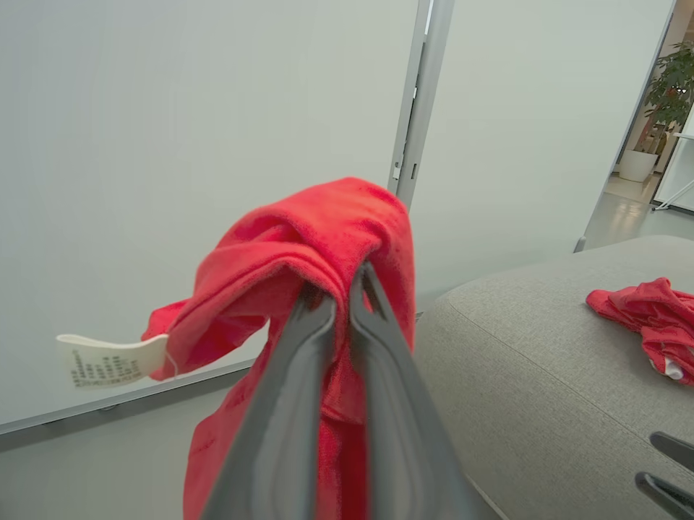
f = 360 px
Comparing the surface at [392, 89] and the surface at [259, 149], the smaller distance from the camera belongs to the surface at [259, 149].
Relative to the camera, the surface at [429, 45] sits at a depth of 26.1 inches.
Seen from the camera, of the surface at [391, 390] and the surface at [468, 440] the further one is the surface at [468, 440].
The distance between the lens and the surface at [137, 48] is 16.5 inches.
The distance separating the surface at [391, 390] and the surface at [429, 45] is roughly 29.7 inches.
Along the camera's viewing axis, the surface at [323, 307] is 3.2 inches out.
Measured point to point, the surface at [137, 48] and the surface at [259, 149] are 8.3 inches apart.
